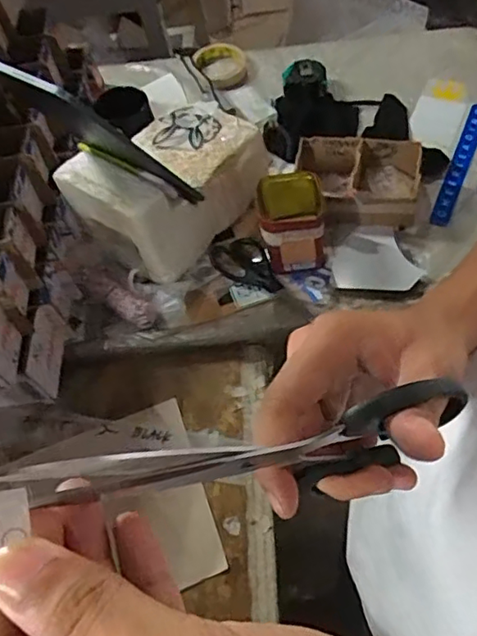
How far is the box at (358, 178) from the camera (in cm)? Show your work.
Edges: (296, 168), (420, 168)
Actual size: about 17.9 cm
Apparent size = 420 - 296 = 124 px
Focal length: about 570 px
Depth = focal length * actual size / apparent size = 570 * 17.9 / 124 = 82.3 cm
